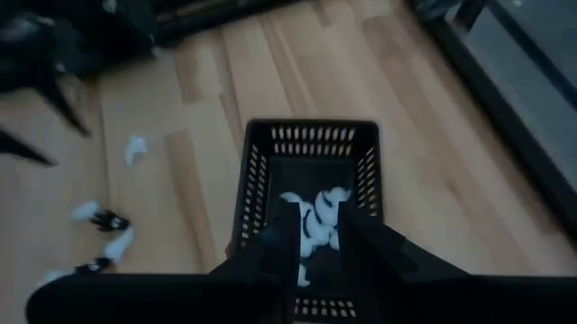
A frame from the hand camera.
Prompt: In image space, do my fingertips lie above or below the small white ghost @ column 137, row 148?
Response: In the picture, the fingertips are below the small white ghost @ column 137, row 148.

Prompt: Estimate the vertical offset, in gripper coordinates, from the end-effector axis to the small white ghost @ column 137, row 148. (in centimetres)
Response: Go 3.9 cm down.

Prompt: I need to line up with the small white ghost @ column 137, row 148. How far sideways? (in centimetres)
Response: 17.2 cm left, approximately.

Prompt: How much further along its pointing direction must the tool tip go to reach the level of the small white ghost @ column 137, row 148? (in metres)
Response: Approximately 0.201 m.

